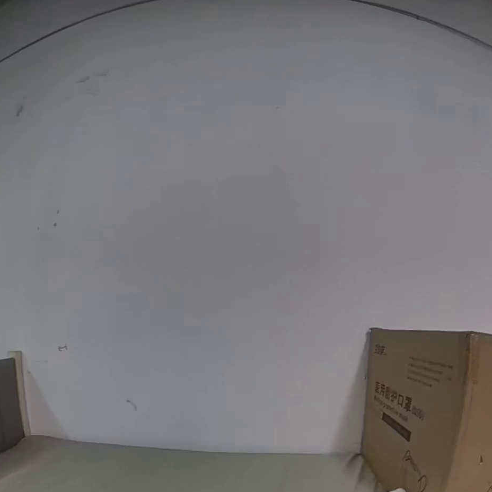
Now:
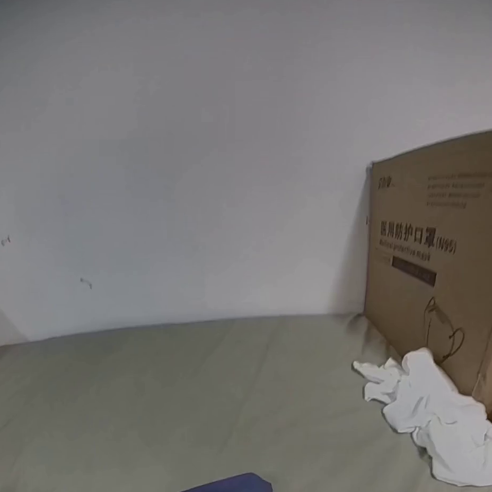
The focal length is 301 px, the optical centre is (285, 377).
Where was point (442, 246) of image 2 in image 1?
[415, 413]
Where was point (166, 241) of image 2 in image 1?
[204, 383]
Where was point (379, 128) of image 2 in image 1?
[378, 298]
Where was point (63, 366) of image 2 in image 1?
[110, 473]
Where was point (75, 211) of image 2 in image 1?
[129, 342]
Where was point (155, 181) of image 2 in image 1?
[198, 332]
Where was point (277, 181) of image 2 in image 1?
[295, 344]
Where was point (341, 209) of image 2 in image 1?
[345, 368]
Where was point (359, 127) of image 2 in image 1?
[362, 298]
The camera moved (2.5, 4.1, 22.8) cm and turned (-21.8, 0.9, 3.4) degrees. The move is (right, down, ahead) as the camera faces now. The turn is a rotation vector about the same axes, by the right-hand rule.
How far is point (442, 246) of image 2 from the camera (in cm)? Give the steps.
Match in image 1: (415, 413)
Lens distortion: too large to triangulate
Depth by eye ≈ 48.6 cm
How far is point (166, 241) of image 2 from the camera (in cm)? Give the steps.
Match in image 1: (204, 383)
Lens distortion: too large to triangulate
Depth by eye ≈ 80.7 cm
